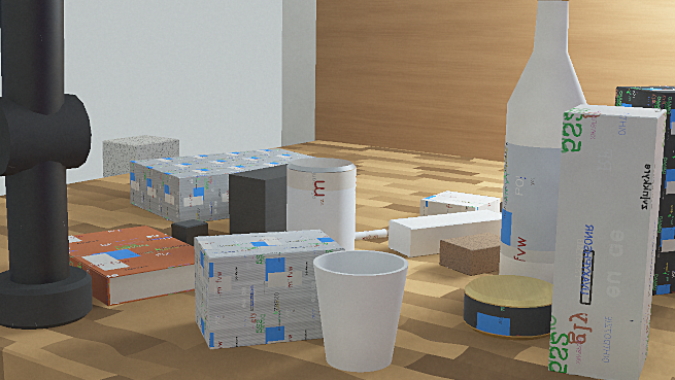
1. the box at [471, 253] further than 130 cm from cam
no
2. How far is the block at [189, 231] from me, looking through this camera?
About 104.7 cm.
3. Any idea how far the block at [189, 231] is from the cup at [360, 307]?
About 40.3 cm, straight-line.
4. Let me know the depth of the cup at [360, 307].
69.0 cm.
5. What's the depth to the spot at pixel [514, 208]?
It's 87.6 cm away.
